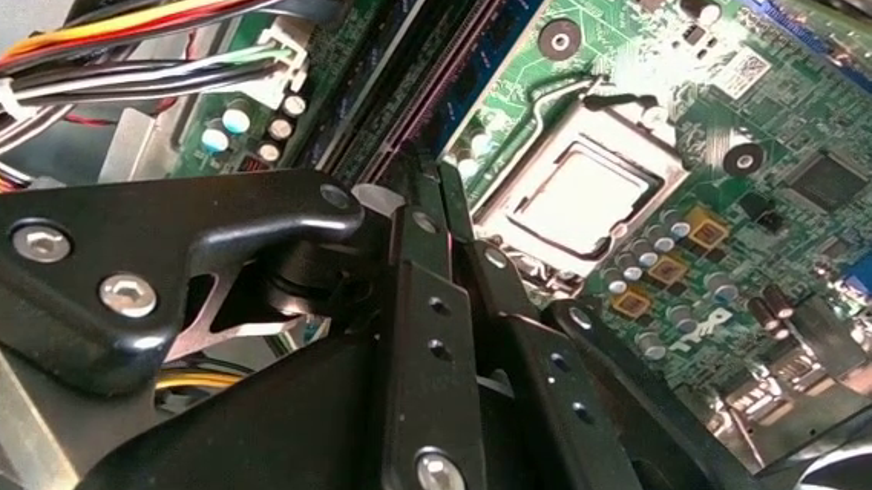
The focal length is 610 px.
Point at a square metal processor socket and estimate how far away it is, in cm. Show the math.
Pixel: (601, 175)
Opposite edges: (523, 252), (642, 128)
Apparent size = sqrt((642 - 523)**2 + (252 - 128)**2) = 172 px
Real size ~ 5.5 cm
Distance = focal length * real size / apparent size = 610 * 5.5 / 172 = 19.5 cm
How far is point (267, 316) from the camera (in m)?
0.111
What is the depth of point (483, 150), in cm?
19.0
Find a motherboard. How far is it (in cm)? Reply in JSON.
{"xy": [581, 29], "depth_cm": 16.7}
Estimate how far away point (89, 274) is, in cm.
7.3
